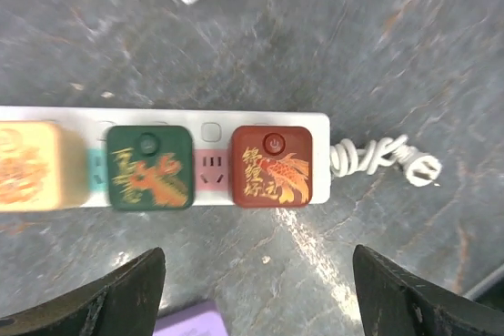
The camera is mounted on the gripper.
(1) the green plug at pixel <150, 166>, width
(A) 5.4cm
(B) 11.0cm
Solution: A
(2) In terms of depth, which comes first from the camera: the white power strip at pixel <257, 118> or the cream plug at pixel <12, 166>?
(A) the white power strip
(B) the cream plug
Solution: B
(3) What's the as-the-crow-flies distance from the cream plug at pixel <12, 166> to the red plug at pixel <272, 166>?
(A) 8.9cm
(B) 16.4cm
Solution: B
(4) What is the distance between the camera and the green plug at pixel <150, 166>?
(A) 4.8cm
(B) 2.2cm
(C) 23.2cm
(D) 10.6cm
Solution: C
